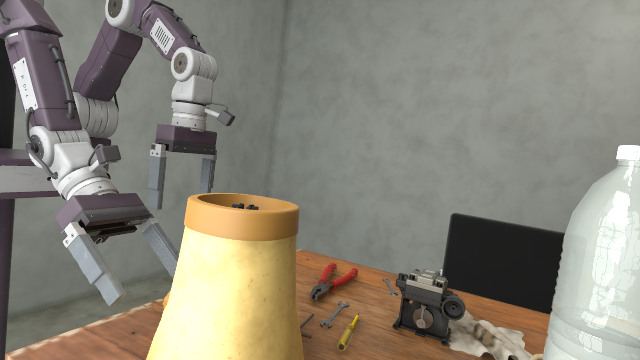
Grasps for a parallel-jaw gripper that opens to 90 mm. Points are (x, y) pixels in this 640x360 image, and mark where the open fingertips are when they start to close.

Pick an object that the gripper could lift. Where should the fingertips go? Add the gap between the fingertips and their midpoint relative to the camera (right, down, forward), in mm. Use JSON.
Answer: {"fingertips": [[335, 336], [357, 342]], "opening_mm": 36, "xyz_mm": [40, 244, 557]}

